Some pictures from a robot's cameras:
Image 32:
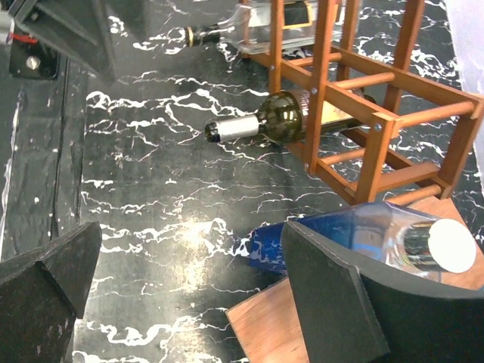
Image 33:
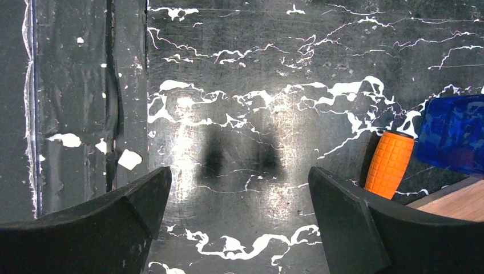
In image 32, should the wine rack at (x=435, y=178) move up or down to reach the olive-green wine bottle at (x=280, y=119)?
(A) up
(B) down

(A)

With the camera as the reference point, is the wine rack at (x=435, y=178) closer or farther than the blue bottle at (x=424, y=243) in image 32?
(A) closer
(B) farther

(B)

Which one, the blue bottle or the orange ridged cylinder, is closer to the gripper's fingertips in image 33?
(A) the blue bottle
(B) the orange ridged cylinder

(B)

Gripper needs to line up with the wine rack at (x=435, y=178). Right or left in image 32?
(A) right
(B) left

(A)

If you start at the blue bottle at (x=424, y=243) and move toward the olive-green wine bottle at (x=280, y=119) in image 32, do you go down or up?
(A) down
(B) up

(B)

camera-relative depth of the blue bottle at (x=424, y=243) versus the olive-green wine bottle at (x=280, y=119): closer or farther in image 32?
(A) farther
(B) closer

(B)

